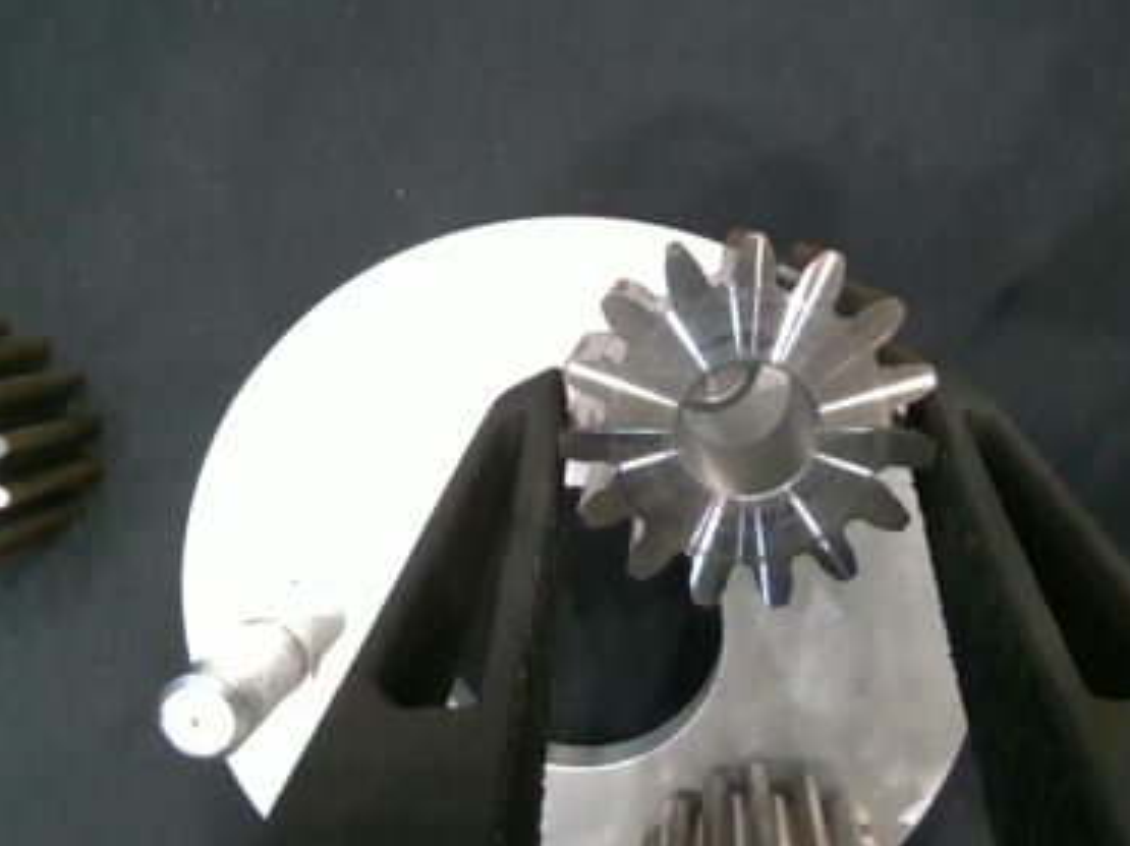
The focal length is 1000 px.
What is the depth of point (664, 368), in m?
0.107
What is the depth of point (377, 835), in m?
0.067
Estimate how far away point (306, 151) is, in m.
0.165
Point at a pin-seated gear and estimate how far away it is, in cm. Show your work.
Pixel: (746, 447)
Opposite edges: (748, 236), (748, 569)
Size in the image = 569 - 236 = 333 px
Actual size ≈ 3.6 cm
Depth = focal length * actual size / size in the image = 1000 * 3.6 / 333 = 10.8 cm
